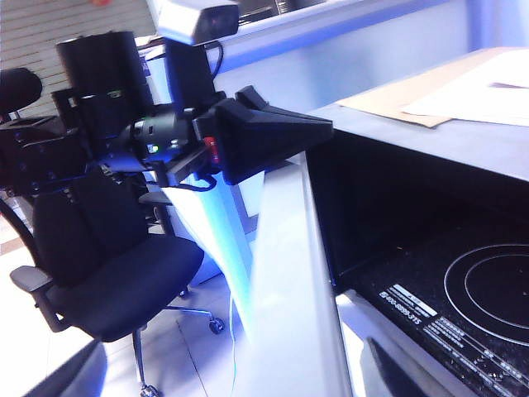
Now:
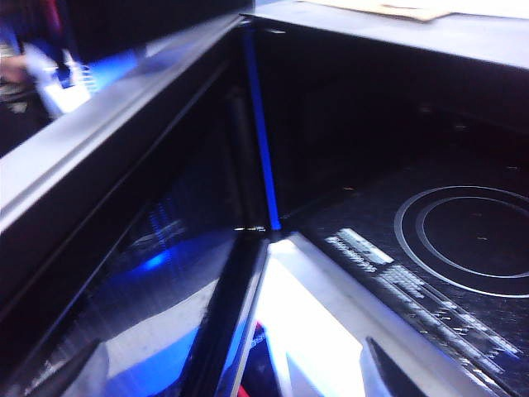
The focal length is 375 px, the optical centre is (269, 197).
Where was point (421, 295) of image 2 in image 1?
[461, 345]
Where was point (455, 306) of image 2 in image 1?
[492, 355]
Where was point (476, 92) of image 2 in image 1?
[461, 182]
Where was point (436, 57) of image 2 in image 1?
[432, 158]
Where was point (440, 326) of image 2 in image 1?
[477, 372]
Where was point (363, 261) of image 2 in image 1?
[409, 314]
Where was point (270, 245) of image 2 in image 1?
[327, 298]
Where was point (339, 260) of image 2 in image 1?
[388, 314]
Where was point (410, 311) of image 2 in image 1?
[450, 359]
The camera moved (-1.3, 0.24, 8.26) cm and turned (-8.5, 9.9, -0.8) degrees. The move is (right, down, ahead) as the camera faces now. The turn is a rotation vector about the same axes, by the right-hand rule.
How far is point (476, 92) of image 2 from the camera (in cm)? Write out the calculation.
Match in image 1: (461, 182)
Lens distortion: small
With the camera's turn undone = (461, 182) rotated by (8.5, -9.9, 0.8) degrees = (388, 131)
Disparity in x = 388 - 476 = -88 px
Pixels from centre = 388 - 269 = 119 px
Depth = (focal length * move right - pixels from centre * move ahead) / disparity = (375 * (-1.3) - 119 * 8.26) / (-88) = (-487.5 - 982.94) / (-88) = -1470.44 / (-88) = 16.7 cm
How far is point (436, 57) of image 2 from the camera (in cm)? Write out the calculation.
Match in image 1: (432, 158)
Lens distortion: small
With the camera's turn undone = (432, 158) rotated by (8.5, -9.9, 0.8) degrees = (364, 106)
Disparity in x = 364 - 436 = -72 px
Pixels from centre = 364 - 269 = 95 px
Depth = (focal length * move right - pixels from centre * move ahead) / disparity = (375 * (-1.3) - 95 * 8.26) / (-72) = (-487.5 - 784.7) / (-72) = -1272.2 / (-72) = 17.7 cm
